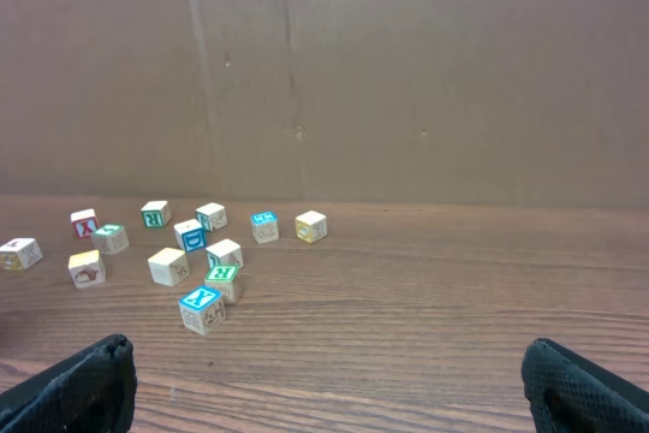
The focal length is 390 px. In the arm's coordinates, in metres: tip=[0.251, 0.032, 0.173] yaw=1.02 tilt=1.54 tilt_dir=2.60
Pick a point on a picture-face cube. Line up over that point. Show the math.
Picture-face cube: at (168, 265)
Going straight down, the gripper lands: below the picture
Offset right in the picture ≈ -0.198 m
Offset up in the picture ≈ 0.293 m
Picture right, in the arm's axes = (cos(yaw), sin(yaw)) = (cos(1.02), sin(1.02)) = (0.523, 0.852)
Picture up, in the arm's axes = (-sin(yaw), cos(yaw)) = (-0.852, 0.523)
Move = offset right · picture right + offset up · picture up = -0.198 · (0.523, 0.852) + 0.293 · (-0.852, 0.523) = (-0.353, -0.015) m
Target = tip + move = (0.251, 0.032) + (-0.353, -0.015) = (-0.102, 0.017) m
Length of the move = √((-0.353)² + (-0.015)²) = 0.353 m
Lined up before moving (within 0.02 m)? 0.353 ≥ 0.02, so no
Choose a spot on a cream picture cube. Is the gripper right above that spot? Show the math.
Cream picture cube: at (310, 221)
Going straight down, the gripper lands: below the picture
Offset right in the picture ≈ -0.046 m
Offset up in the picture ≈ 0.388 m
Picture right, in the arm's axes = (cos(yaw), sin(yaw)) = (cos(1.02), sin(1.02)) = (0.523, 0.852)
Picture up, in the arm's axes = (-sin(yaw), cos(yaw)) = (-0.852, 0.523)
Move = offset right · picture right + offset up · picture up = -0.046 · (0.523, 0.852) + 0.388 · (-0.852, 0.523) = (-0.355, 0.164) m
Target = tip + move = (0.251, 0.032) + (-0.355, 0.164) = (-0.104, 0.196) m
Length of the move = √((-0.355)² + 0.164²) = 0.391 m
Lined up (within 0.02 m)? 0.391 ≥ 0.02, so no
